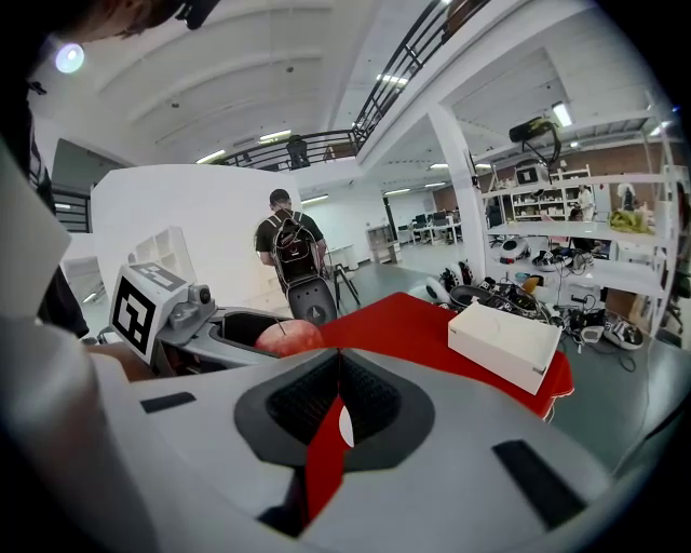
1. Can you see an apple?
yes
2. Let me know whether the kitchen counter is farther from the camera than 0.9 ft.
kitchen counter not visible
